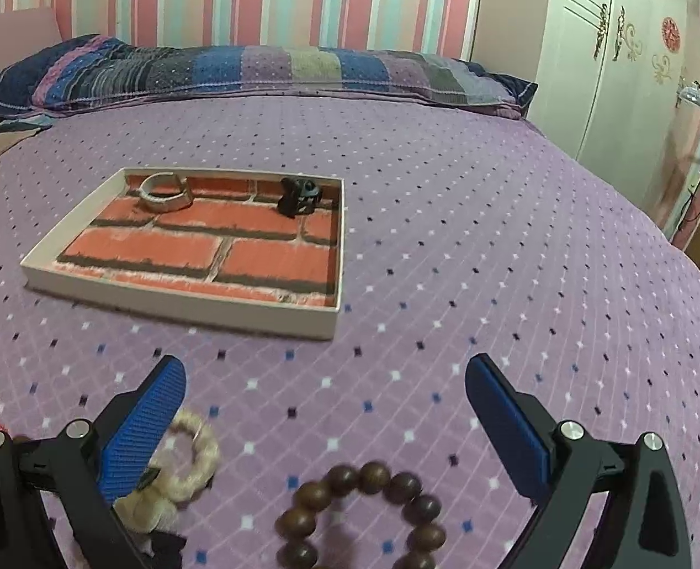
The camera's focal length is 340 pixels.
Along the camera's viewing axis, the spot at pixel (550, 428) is 70 mm out.
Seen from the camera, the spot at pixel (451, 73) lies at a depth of 1140 mm.
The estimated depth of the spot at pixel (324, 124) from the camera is 745 mm.
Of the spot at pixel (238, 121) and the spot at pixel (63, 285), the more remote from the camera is the spot at pixel (238, 121).
